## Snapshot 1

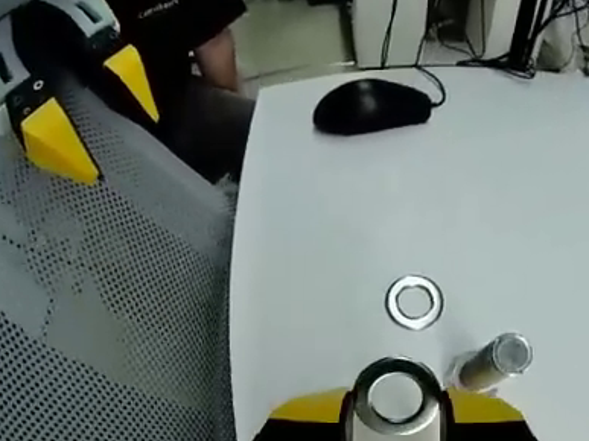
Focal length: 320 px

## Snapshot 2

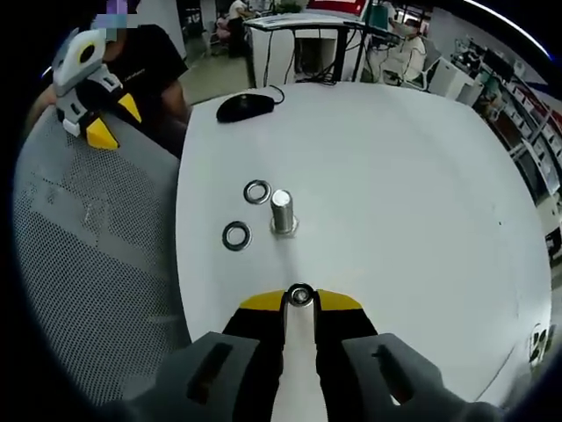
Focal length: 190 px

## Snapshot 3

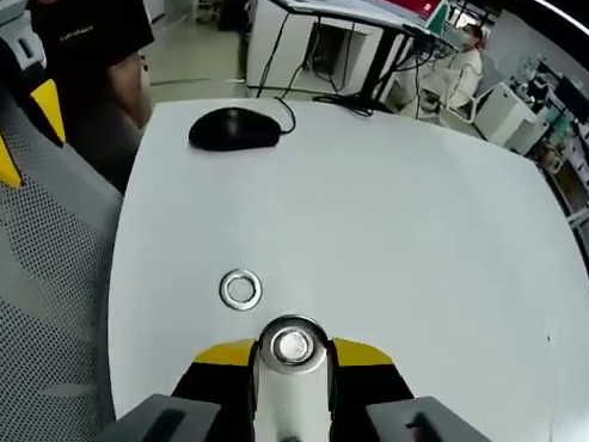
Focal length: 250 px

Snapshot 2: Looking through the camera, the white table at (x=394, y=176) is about 25.0 cm away.
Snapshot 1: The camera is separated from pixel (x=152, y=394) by 16.7 cm.
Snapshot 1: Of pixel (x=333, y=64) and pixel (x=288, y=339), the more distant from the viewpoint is pixel (x=333, y=64).
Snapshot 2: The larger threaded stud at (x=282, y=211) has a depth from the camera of 15.8 cm.
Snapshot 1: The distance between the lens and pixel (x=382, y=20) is 159.3 cm.
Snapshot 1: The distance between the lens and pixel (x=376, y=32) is 166.4 cm.
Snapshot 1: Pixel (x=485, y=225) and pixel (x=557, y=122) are 19.3 cm apart.
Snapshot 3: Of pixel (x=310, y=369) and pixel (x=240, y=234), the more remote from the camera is pixel (x=240, y=234).
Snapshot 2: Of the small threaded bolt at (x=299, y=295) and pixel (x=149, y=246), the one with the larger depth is pixel (x=149, y=246).
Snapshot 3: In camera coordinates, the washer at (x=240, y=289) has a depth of 20.3 cm.
